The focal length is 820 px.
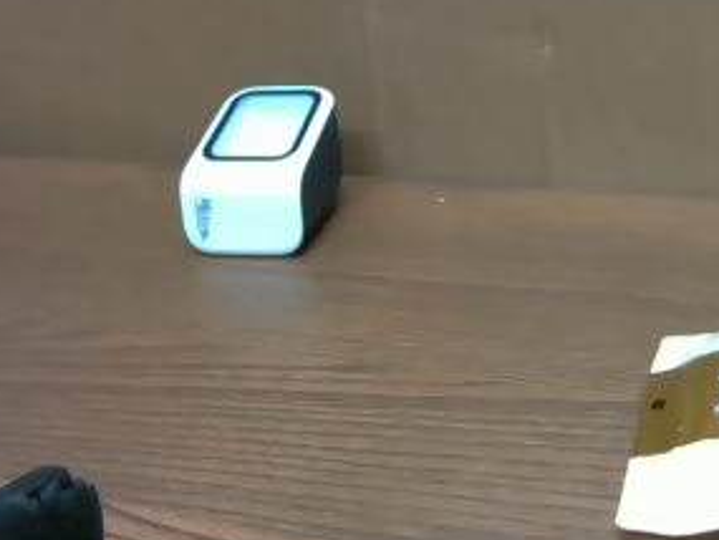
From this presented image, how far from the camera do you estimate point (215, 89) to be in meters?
0.748

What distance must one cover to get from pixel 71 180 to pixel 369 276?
1.226 feet

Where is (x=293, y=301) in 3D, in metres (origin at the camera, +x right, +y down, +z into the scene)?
(-0.038, 0.019, 0.532)

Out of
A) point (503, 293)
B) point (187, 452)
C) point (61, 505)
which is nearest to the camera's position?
point (61, 505)

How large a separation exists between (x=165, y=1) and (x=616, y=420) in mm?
543

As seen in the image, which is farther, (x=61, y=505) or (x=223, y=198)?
(x=223, y=198)

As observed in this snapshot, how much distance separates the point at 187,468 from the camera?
40.8 centimetres

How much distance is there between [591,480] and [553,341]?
0.110 metres

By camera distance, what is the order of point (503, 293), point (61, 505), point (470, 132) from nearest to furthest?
point (61, 505), point (503, 293), point (470, 132)

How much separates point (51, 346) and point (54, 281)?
3.60 inches

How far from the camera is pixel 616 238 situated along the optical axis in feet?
1.778

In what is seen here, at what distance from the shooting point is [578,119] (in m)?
0.601

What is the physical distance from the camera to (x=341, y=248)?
588 millimetres

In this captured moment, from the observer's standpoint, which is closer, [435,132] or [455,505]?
[455,505]

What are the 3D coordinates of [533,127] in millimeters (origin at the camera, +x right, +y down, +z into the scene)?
(135, -111, 621)

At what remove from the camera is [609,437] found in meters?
0.371

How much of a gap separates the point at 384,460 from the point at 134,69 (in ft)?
1.714

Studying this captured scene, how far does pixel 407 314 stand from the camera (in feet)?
1.632

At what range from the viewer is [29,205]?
75.2 cm

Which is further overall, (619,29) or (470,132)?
(470,132)

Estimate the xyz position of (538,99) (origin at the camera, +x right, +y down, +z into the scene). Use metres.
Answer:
(0.137, -0.130, 0.608)

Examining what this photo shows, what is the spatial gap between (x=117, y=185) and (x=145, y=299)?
235 mm

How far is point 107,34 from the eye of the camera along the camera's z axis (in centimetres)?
77.7
